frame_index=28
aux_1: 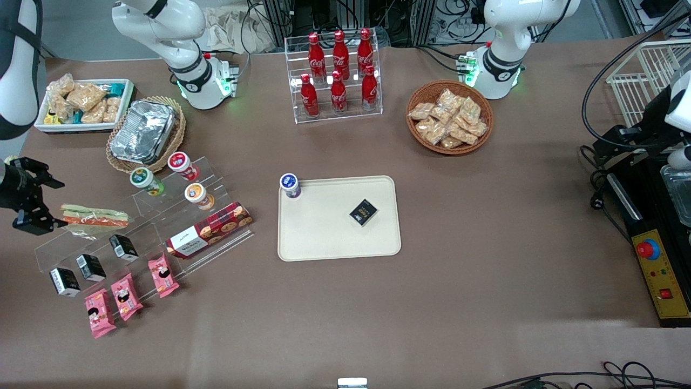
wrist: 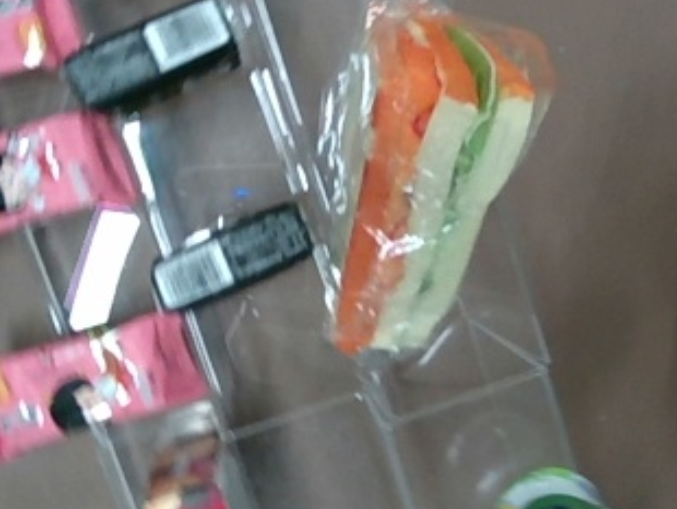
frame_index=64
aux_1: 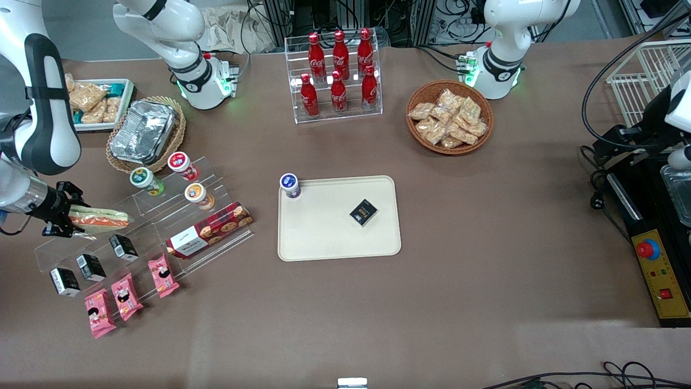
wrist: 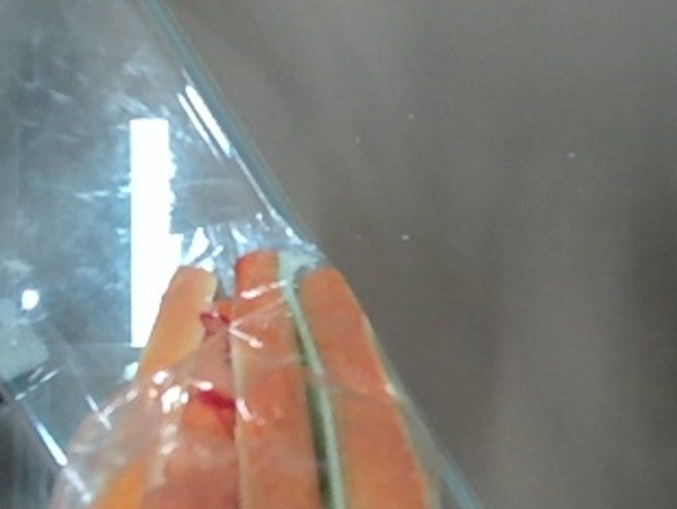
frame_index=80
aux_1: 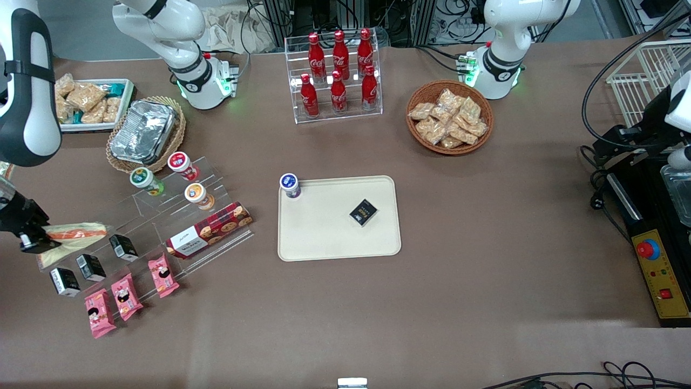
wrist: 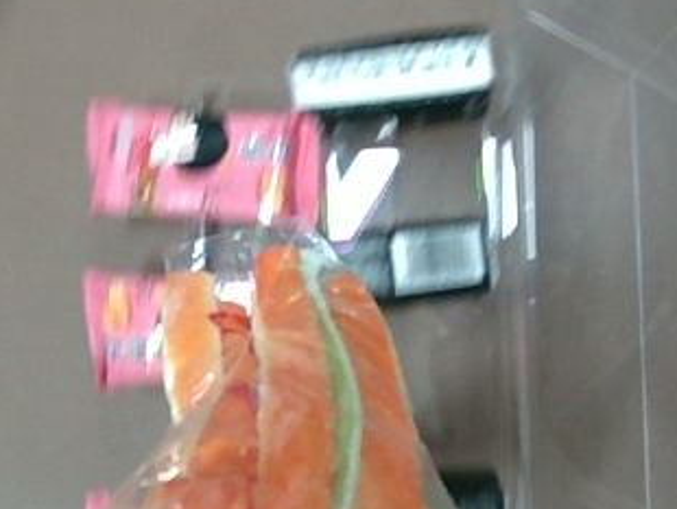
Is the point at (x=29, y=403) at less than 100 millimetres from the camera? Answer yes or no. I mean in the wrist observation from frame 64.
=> no
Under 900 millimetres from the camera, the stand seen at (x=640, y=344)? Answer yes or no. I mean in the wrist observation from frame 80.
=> yes
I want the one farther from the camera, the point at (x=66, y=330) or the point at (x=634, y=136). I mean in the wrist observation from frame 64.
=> the point at (x=634, y=136)
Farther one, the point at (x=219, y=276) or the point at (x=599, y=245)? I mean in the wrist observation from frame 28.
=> the point at (x=599, y=245)
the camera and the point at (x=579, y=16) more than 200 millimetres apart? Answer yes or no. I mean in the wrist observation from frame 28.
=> yes
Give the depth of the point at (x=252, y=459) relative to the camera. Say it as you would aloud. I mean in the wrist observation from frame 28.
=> five hundred twenty-seven millimetres
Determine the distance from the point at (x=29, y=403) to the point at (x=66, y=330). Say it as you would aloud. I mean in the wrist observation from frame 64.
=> nineteen millimetres
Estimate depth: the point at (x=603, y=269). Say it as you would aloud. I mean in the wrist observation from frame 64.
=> three hundred forty-one millimetres
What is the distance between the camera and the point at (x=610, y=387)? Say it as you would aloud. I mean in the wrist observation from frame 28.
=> five hundred forty millimetres
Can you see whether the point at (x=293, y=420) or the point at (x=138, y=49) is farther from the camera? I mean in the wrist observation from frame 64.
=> the point at (x=138, y=49)
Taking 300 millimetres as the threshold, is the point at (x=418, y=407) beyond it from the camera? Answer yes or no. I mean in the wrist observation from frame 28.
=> yes
